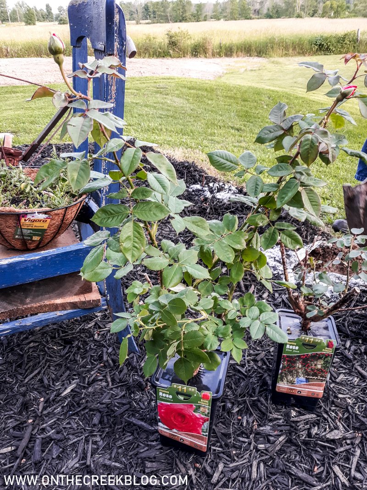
Question: how long is the thing, the vigoro label
Reply in plain English.
Answer: Somewhere around 0.11 m.

Question: how long is the thing, the black plastic nursery pot at (188, 405)
Reply in plain English.
Answer: Somewhere around 0.27 m.

Question: the vigoro label how wide
Reply in plain English.
Answer: 0.08 m

Question: With the gripper opened to 0.2 m, will the black plastic nursery pot at (188, 405) fit between the fingers?
Answer: yes

Question: how far is the black plastic nursery pot at (188, 405) from the rusty metal bracket at (43, 134) in real life
Reply in plain English.
Answer: Roughly 0.94 m in a straight line.

Question: Tell me how wide the rusty metal bracket is. Reply in plain English.
Answer: 0.02 m, roughly.

Question: Depth estimate for the vigoro label, please. Reply in plain English.
Answer: That's 1.32 m.

